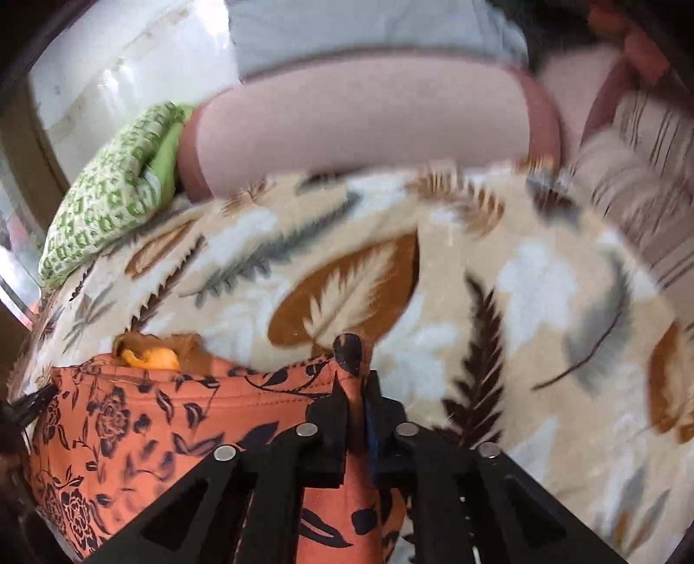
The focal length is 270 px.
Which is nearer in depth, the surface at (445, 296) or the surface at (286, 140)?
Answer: The surface at (445, 296).
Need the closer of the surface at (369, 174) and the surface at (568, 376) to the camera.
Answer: The surface at (568, 376).
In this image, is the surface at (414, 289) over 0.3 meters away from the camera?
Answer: No.
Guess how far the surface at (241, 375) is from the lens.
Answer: About 0.187 meters.
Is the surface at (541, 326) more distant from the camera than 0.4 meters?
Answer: No.
